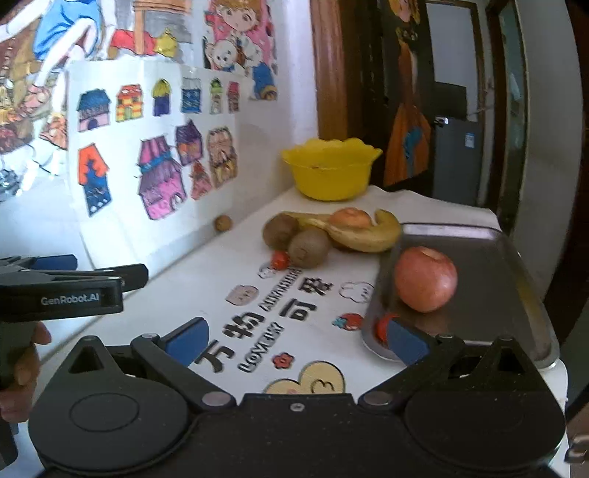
Q: Quick check: how far is the banana at pixel (379, 238) from the red apple at pixel (426, 276)? Give it in m. Tell me briefly.
A: Around 0.110 m, point to point.
Q: To grasp the kiwi at pixel (309, 248), what opening width is needed? Give it in m. Tell me briefly.
A: Approximately 0.048 m.
Q: Given the banana at pixel (379, 238) and the yellow bowl, return the one closer to the camera. Tell me briefly.
A: The banana is the nearer one.
Q: Measure how far the metal tray at pixel (496, 301) and the yellow bowl at pixel (328, 170) are from each other. Give it in m. Tell me briefly.
A: Roughly 0.379 m.
